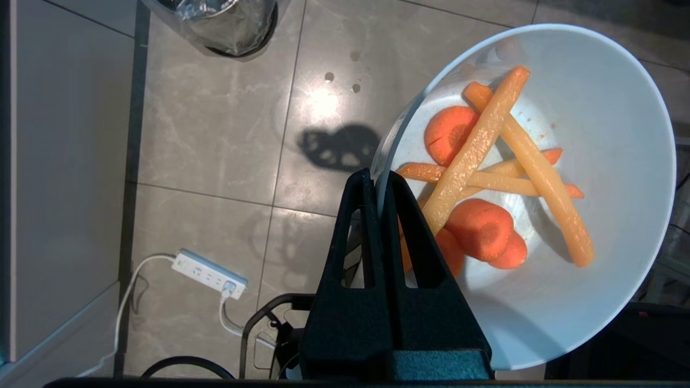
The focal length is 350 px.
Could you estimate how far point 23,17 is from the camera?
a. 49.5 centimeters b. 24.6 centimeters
a
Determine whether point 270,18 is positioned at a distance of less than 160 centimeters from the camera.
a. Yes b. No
a
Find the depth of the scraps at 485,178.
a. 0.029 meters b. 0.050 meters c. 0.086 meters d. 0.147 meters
d
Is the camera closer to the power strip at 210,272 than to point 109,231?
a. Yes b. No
b
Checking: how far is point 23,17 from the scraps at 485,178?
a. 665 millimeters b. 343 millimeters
a
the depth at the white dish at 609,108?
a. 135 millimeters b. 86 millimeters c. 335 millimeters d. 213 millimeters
a
